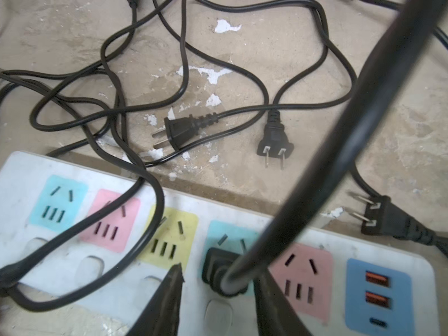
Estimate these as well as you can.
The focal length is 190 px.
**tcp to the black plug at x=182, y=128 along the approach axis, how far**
9.3 centimeters

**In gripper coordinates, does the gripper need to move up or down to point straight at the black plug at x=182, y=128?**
up

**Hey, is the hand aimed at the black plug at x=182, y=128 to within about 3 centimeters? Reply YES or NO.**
NO

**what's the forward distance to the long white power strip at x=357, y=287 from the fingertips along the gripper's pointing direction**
0.5 centimeters

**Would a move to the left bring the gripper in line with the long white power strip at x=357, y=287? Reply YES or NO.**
NO

